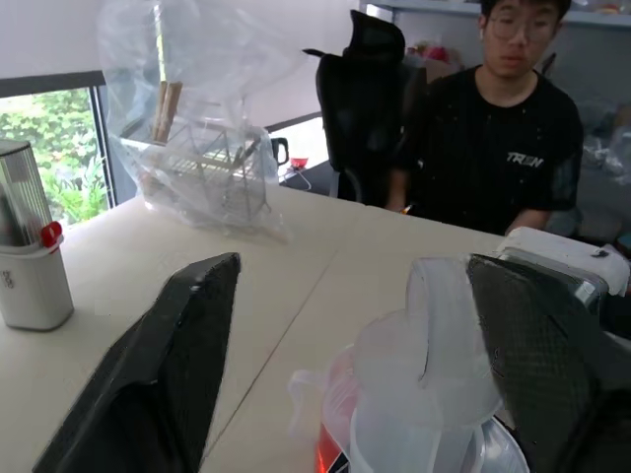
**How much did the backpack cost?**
Can't tell from the photo.

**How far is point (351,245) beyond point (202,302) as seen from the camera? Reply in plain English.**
Roughly 0.543 metres.

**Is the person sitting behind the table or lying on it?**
Behind the table.

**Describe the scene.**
Two dark gripper fingers reach over a pale table towards some translucent plastic containers. A person in glasses and a dark top is on the far side, near a black bag or chair back. A wire rack covered in clear plastic stands on the table, and greenery shows through a window on the left.

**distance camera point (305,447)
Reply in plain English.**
Around 0.317 metres.

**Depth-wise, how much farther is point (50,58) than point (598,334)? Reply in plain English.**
0.645 metres farther.

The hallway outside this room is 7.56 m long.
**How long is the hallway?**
7.56 m

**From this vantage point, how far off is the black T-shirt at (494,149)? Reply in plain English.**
0.893 metres.

